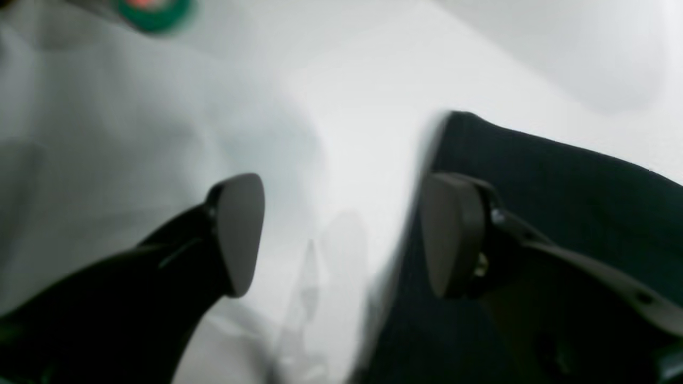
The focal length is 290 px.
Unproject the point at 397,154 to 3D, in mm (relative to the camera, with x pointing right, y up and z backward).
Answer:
(37, 30, -211)

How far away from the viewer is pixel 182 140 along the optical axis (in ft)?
0.731

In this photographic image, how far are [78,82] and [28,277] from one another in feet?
0.507

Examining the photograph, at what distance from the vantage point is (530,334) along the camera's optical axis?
0.065 meters

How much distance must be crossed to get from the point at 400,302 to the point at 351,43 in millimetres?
196

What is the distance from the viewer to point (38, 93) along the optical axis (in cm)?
22.9

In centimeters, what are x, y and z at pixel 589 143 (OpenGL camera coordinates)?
(16.7, 3.5, -19.7)

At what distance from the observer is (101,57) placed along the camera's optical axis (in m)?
0.232

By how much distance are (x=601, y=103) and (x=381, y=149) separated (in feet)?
0.516

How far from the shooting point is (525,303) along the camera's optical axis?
66 millimetres

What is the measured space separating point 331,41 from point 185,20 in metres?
0.124

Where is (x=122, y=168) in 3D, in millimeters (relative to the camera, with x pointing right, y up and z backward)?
(-172, 21, -221)

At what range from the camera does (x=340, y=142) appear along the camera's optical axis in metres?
0.215

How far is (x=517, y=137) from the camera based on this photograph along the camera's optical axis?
20.4cm

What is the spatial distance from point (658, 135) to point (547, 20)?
0.112 metres

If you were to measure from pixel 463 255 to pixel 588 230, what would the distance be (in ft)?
0.567

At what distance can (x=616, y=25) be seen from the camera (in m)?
0.210

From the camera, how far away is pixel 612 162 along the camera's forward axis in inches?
7.63
